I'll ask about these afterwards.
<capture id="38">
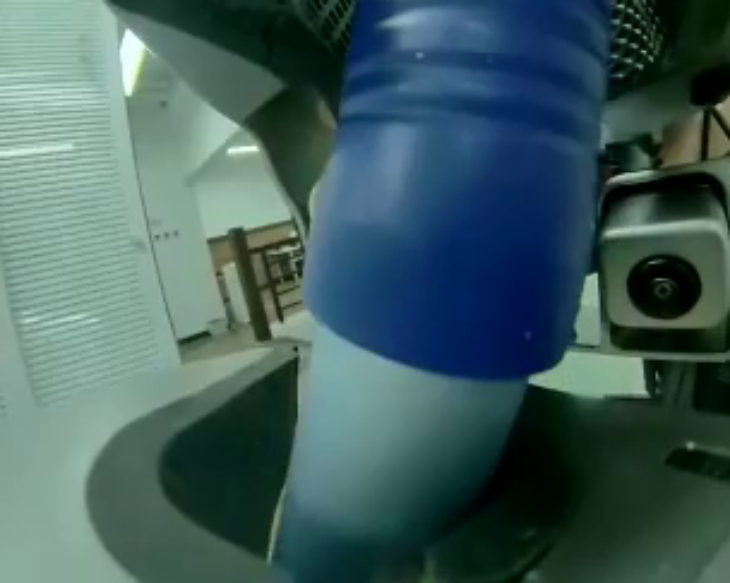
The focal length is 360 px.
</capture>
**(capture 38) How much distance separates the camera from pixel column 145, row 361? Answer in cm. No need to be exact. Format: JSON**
{"answer_cm": 107}

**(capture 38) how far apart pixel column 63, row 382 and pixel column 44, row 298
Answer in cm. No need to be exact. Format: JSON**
{"answer_cm": 26}

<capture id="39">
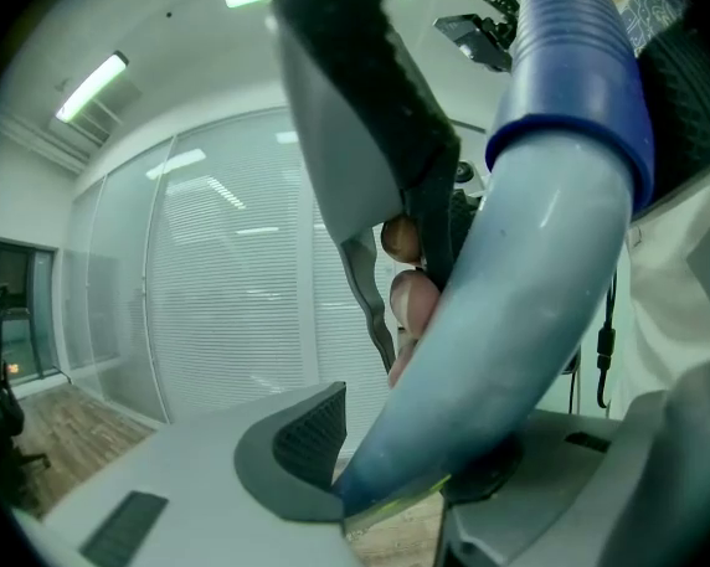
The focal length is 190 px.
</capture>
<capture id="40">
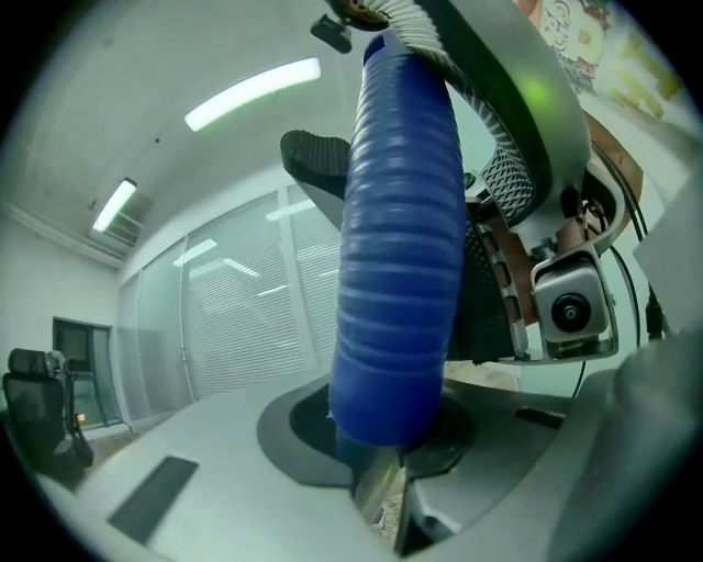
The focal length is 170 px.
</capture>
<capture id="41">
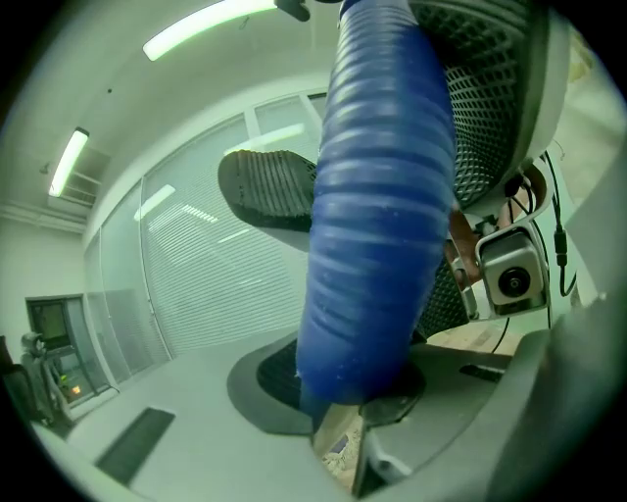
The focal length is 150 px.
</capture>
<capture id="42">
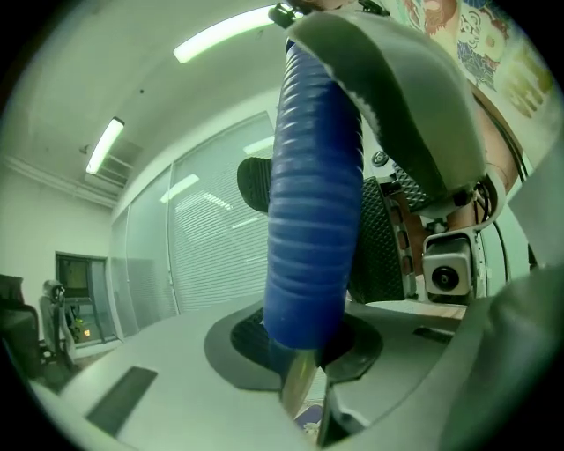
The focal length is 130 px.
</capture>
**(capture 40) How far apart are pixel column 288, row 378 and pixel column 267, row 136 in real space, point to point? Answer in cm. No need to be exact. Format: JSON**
{"answer_cm": 238}

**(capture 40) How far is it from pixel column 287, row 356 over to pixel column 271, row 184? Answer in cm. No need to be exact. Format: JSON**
{"answer_cm": 140}

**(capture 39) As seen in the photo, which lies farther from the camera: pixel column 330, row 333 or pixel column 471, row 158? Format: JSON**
{"answer": "pixel column 471, row 158"}

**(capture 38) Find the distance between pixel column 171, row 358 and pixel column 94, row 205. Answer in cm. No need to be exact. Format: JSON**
{"answer_cm": 56}

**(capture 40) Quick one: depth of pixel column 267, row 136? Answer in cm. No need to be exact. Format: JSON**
{"answer_cm": 137}

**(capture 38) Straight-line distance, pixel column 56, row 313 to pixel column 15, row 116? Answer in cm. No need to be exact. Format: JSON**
{"answer_cm": 64}

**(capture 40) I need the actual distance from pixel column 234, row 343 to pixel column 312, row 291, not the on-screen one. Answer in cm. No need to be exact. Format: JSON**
{"answer_cm": 75}

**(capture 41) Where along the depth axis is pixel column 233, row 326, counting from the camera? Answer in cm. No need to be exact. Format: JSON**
{"answer_cm": 79}

